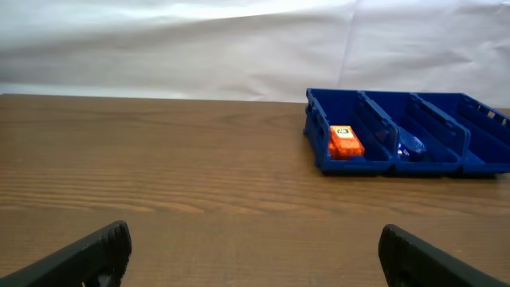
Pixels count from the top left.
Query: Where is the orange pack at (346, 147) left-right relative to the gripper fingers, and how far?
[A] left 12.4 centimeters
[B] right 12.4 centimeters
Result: B
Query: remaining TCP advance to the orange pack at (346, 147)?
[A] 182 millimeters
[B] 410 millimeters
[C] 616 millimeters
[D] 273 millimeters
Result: D
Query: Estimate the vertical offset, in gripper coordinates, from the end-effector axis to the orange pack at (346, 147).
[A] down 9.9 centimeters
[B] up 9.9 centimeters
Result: A
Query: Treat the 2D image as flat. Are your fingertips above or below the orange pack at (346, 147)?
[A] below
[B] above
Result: A
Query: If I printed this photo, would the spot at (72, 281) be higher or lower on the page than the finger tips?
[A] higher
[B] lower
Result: B
